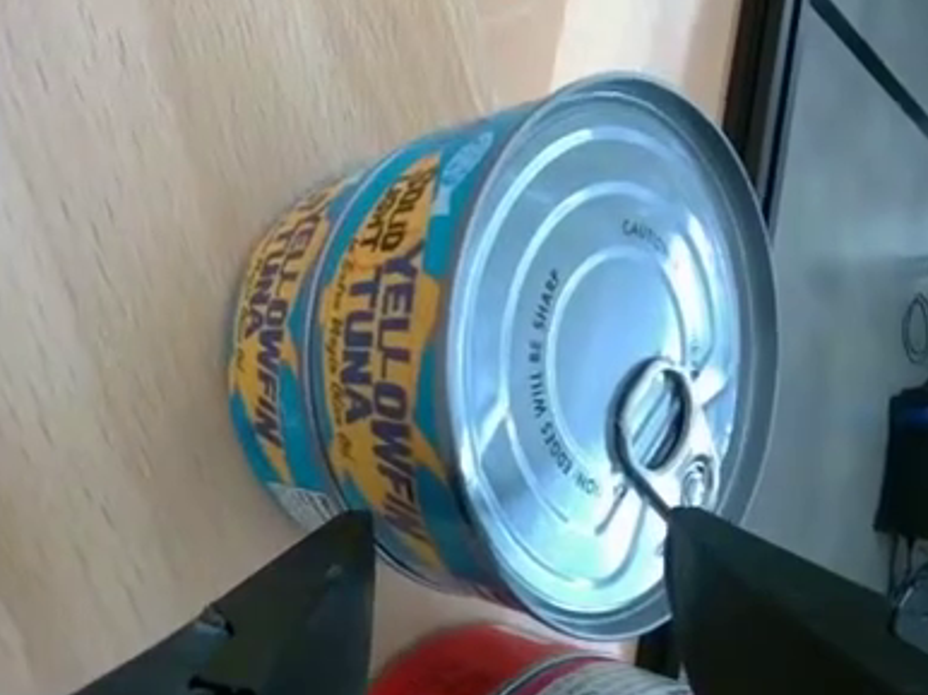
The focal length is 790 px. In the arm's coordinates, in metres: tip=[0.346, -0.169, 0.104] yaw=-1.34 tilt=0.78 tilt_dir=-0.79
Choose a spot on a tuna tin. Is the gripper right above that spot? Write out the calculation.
Tuna tin: pixel (501, 349)
Spot straight below the gripper: (497, 546)
Error right in the image ≈ 0.000 m
Error up in the image ≈ 0.028 m
Image right, in the arm's axes = (cos(yaw), sin(yaw)) = (cos(-1.34), sin(-1.34)) = (0.229, -0.973)
Image up, in the arm's axes = (-sin(yaw), cos(yaw)) = (0.973, 0.229)
Move = error right × image right + error up × image up = 0.000 × (0.229, -0.973) + 0.028 × (0.973, 0.229) = (0.027, 0.006) m
Goal = tip + move = (0.346, -0.169) + (0.027, 0.006) = (0.373, -0.163) m
Length of the move = √(0.027² + 0.006²) = 0.028 m
Lined up (within 0.02 m)? 0.028 ≥ 0.02, so no
